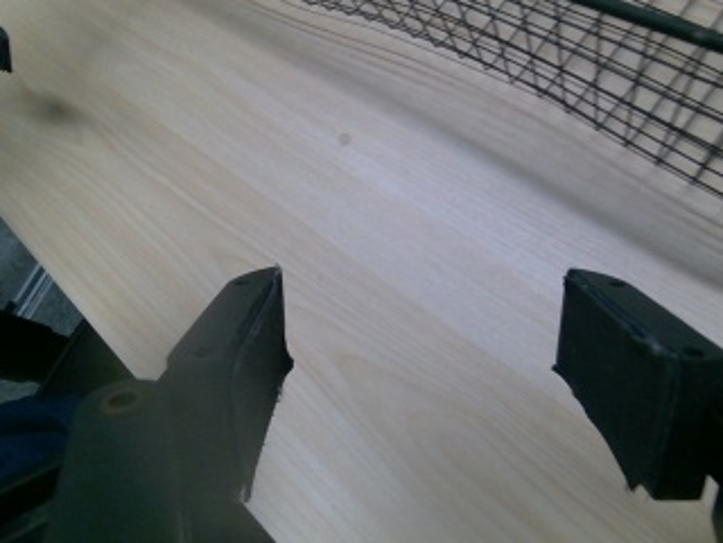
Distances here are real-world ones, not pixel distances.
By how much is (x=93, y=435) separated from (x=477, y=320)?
14.5cm

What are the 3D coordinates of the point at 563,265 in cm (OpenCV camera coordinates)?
(7.3, -0.2, 17.5)

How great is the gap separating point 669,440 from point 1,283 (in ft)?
5.706

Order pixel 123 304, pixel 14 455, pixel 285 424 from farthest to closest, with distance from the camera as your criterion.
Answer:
1. pixel 14 455
2. pixel 123 304
3. pixel 285 424

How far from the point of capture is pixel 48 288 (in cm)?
134.7

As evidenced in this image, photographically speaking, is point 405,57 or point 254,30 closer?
point 405,57

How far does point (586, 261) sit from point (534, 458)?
7.1 centimetres

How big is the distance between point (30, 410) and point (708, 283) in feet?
1.300

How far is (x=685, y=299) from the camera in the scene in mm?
157

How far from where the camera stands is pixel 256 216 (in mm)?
236

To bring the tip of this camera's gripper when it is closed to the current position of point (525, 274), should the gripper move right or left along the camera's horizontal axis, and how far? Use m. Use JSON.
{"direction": "right", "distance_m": 0.048}

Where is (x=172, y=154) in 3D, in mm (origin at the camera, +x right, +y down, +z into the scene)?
(-102, -63, 269)

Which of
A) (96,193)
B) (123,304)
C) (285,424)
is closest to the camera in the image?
(285,424)

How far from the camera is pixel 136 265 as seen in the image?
10.24 inches

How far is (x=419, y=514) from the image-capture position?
0.573 feet

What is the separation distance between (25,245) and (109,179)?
0.226 ft

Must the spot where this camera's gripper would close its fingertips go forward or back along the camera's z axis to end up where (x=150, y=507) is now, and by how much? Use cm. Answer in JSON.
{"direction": "back", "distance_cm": 6.2}

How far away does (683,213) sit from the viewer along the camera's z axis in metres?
0.163

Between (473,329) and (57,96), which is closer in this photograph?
(473,329)

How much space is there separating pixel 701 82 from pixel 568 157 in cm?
5.1

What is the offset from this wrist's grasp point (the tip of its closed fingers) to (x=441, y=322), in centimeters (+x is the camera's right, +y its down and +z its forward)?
(1.8, 1.3, 7.6)

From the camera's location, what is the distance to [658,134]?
173 mm

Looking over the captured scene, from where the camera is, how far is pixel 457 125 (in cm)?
20.5

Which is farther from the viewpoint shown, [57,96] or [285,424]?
[57,96]

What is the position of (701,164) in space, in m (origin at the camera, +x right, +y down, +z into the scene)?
(0.116, -0.037, 0.162)

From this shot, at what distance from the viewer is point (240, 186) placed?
24.4cm

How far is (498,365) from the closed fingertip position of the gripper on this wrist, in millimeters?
78
